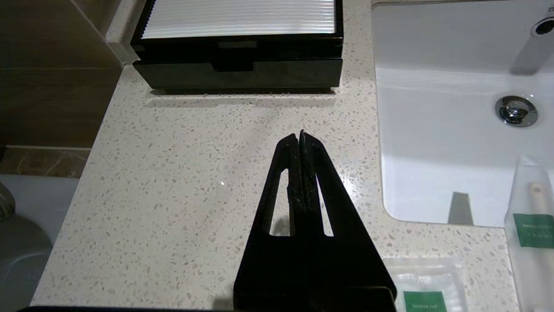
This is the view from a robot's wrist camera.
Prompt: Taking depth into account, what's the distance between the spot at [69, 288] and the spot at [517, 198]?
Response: 40.9cm

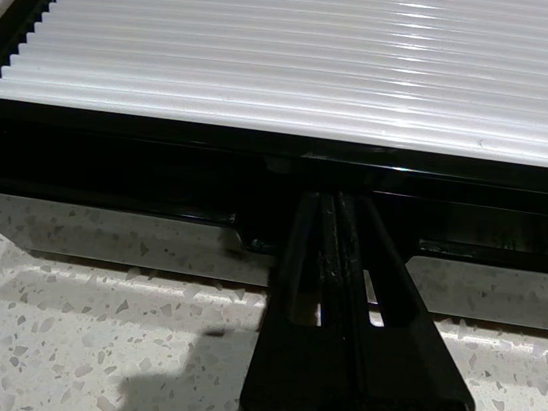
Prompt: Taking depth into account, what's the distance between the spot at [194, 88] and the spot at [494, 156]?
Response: 7.8cm

